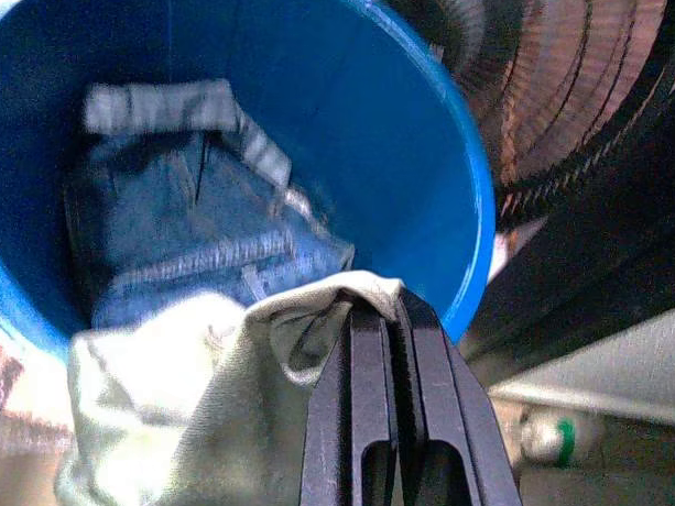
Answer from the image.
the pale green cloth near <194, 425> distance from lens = 10.0 centimetres.
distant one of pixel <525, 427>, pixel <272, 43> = Pixel <525, 427>.
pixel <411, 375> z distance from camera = 7.8 centimetres.
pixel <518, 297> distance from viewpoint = 49.0 centimetres.
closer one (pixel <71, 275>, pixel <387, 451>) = Pixel <387, 451>.
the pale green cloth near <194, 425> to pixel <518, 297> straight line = 45.3 centimetres.
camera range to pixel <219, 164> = 40.0 centimetres.
